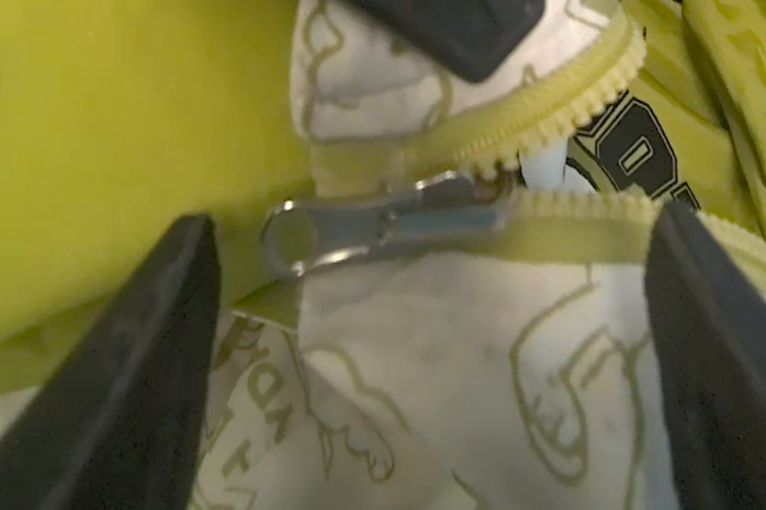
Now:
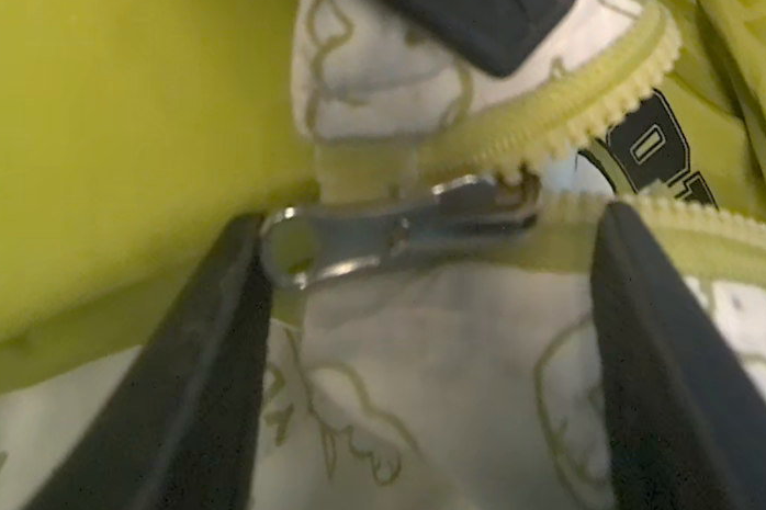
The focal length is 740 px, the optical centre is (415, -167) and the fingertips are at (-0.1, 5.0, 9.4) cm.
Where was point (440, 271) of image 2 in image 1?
[424, 260]
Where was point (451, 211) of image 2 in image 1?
[432, 204]
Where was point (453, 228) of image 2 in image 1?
[435, 220]
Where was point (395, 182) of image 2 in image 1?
[383, 178]
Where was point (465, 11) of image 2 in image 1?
[443, 23]
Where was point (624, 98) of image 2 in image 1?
[592, 102]
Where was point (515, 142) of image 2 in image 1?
[491, 141]
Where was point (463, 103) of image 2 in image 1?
[443, 107]
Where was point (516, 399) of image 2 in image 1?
[494, 377]
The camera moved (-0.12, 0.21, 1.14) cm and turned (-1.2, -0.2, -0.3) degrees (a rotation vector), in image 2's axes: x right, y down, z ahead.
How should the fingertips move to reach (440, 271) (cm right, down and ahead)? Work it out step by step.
In image 1: (424, 260)
Lens distortion: small
Corrected for the turn = (424, 260) rotated by (1.2, 0.2, 0.3) degrees = (424, 240)
Shift in y = 240 - 271 = -31 px
Pixels from centre = 240 - (-167) = 407 px
Depth = (focal length × move down - pixels from centre × move ahead) / shift = (740 × 0.21 - 407 × 1.14) / (-31) = (155.4 - 463.98) / (-31) = -308.58 / (-31) = 10.0 cm
Right of the camera ≈ 0.3 cm
Down from the camera ≈ 5.5 cm
From the fingertips = (right, down, depth) - fingertips = (0.3, 5.5, 10.0) - (-0.1, 5.0, 9.4) = (0.4, 0.5, 0.6) cm
Between the fingers? yes
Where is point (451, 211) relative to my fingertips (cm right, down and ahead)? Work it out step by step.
In image 1: (432, 204)
Lens distortion: small
Corrected for the turn = (432, 204) rotated by (1.2, 0.2, 0.3) degrees = (433, 185)
Shift in y = 185 - 211 = -26 px
Pixels from centre = 185 - (-167) = 352 px
Depth = (focal length × move down - pixels from centre × move ahead) / shift = (740 × 0.21 - 352 × 1.14) / (-26) = (155.4 - 401.28) / (-26) = -245.88 / (-26) = 9.5 cm
Right of the camera ≈ 0.5 cm
Down from the camera ≈ 4.5 cm
From the fingertips = (right, down, depth) - fingertips = (0.5, 4.5, 9.5) - (-0.1, 5.0, 9.4) = (0.6, -0.5, 0.1) cm
Between the fingers? yes
